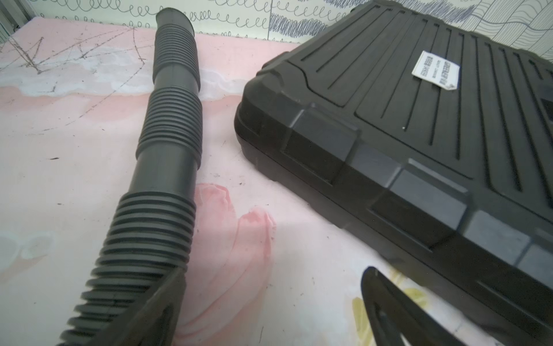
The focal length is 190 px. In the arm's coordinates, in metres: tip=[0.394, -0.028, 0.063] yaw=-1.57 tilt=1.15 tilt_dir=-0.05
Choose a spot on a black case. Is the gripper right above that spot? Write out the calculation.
Black case: pixel (421, 165)
Spot straight below the gripper: (265, 294)
Offset right in the picture ~ 0.084 m
Offset up in the picture ~ 0.052 m
Picture right, in the arm's axes = (cos(yaw), sin(yaw)) = (cos(-1.57), sin(-1.57)) = (0.001, -1.000)
Picture up, in the arm's axes = (-sin(yaw), cos(yaw)) = (1.000, 0.001)
Move = offset right * picture right + offset up * picture up = 0.084 * (0.001, -1.000) + 0.052 * (1.000, 0.001) = (0.052, -0.084) m
Target = tip + move = (0.394, -0.028) + (0.052, -0.084) = (0.446, -0.112) m
Distance to move = sqrt(0.052**2 + (-0.084)**2) = 0.099 m
Lined up (within 0.02 m)? 0.099 >= 0.02, so no
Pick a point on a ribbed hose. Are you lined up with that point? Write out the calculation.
Ribbed hose: pixel (148, 239)
Spot straight below the gripper: (265, 294)
Offset right in the picture ~ -0.067 m
Offset up in the picture ~ 0.017 m
Picture right, in the arm's axes = (cos(yaw), sin(yaw)) = (cos(-1.57), sin(-1.57)) = (0.001, -1.000)
Picture up, in the arm's axes = (-sin(yaw), cos(yaw)) = (1.000, 0.001)
Move = offset right * picture right + offset up * picture up = -0.067 * (0.001, -1.000) + 0.017 * (1.000, 0.001) = (0.017, 0.067) m
Target = tip + move = (0.394, -0.028) + (0.017, 0.067) = (0.411, 0.039) m
Distance to move = sqrt(0.017**2 + 0.067**2) = 0.069 m
Lined up (within 0.02 m)? 0.069 >= 0.02, so no
